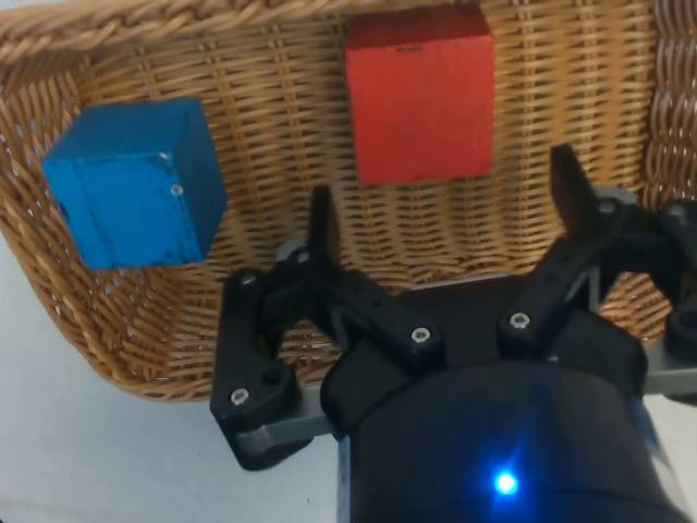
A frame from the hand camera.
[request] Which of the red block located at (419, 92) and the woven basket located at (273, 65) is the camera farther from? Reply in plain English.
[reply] The woven basket, by depth.
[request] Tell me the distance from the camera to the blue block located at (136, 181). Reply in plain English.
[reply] The camera is 24.1 centimeters from the blue block located at (136, 181).
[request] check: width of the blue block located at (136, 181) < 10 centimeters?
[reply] yep
